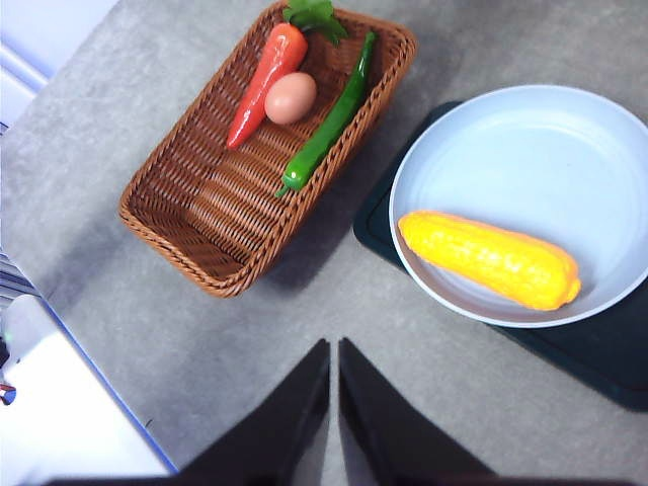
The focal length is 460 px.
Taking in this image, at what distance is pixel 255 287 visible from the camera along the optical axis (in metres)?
0.438

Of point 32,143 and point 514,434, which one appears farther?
point 32,143

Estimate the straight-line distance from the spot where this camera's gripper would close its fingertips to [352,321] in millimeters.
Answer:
269

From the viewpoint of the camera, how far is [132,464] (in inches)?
16.26

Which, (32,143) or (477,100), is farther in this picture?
(32,143)

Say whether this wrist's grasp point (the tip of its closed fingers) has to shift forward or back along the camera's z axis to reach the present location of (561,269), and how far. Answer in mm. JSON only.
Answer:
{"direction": "forward", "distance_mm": 179}

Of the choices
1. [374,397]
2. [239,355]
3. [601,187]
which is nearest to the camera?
[374,397]

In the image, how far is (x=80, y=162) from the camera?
2.021ft

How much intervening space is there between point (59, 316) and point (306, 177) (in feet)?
1.101

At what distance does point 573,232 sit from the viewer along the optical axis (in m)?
0.345

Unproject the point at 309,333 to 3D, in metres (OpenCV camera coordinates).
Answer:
(-0.020, 0.081, 0.399)

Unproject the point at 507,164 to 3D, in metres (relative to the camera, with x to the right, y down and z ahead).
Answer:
(0.147, -0.065, 0.384)

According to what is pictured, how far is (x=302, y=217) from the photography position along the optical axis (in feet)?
1.248

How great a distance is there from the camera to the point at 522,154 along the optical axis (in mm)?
382

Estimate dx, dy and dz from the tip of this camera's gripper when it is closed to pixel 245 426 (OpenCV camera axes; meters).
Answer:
(-0.016, 0.002, -0.046)

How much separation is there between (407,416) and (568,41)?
44.7 cm

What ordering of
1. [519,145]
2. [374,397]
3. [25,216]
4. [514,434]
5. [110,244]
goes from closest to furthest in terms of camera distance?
[374,397] → [514,434] → [519,145] → [110,244] → [25,216]

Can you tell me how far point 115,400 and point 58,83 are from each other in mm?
531

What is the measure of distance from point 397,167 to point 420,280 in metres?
0.126

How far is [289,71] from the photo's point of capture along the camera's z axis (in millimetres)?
470

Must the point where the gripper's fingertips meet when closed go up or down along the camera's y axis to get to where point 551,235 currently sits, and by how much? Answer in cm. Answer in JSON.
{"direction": "up", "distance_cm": 3.4}

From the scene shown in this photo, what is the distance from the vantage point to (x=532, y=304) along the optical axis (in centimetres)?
31.4

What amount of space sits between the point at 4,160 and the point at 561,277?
30.14 inches

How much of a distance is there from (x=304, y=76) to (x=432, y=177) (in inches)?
6.76

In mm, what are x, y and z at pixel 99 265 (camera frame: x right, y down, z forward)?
(-267, 28, 526)

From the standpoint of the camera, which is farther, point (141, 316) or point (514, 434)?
point (141, 316)

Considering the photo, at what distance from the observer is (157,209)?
47.7cm
